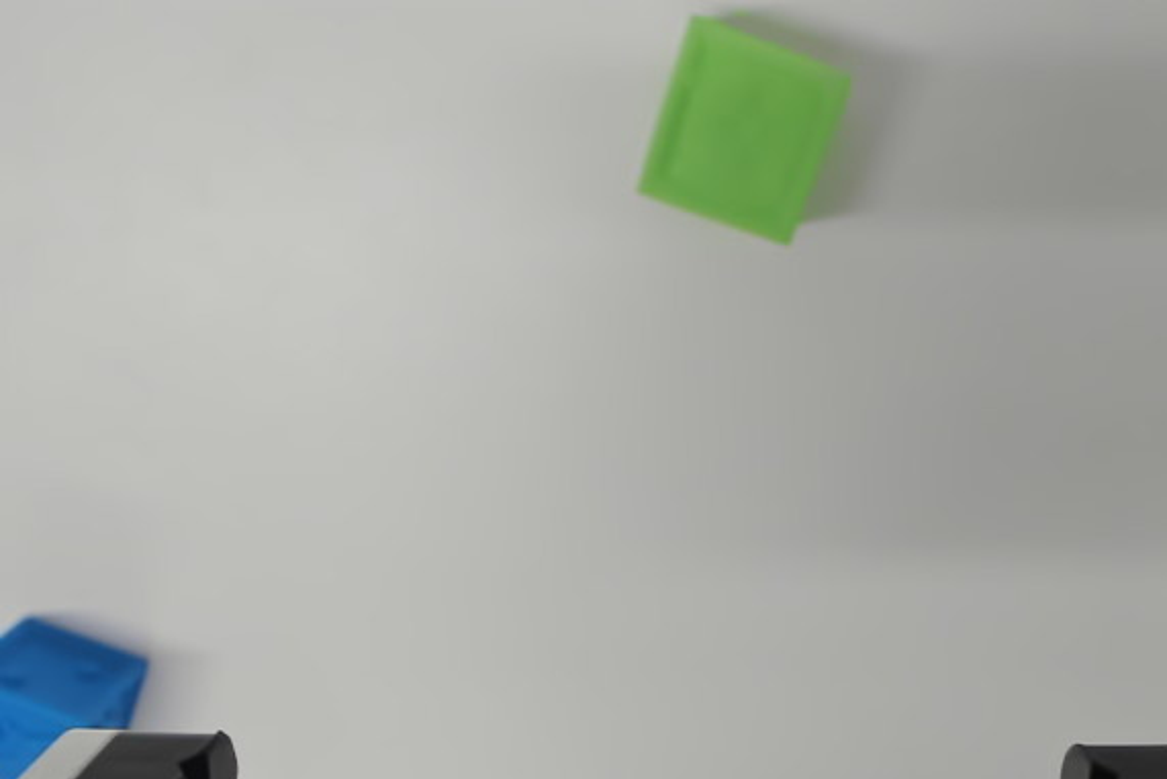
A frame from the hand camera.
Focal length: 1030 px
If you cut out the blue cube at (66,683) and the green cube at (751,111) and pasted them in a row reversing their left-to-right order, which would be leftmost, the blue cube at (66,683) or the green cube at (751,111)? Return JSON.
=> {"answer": "the green cube"}
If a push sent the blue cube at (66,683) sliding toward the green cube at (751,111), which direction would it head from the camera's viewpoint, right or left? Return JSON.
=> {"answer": "right"}
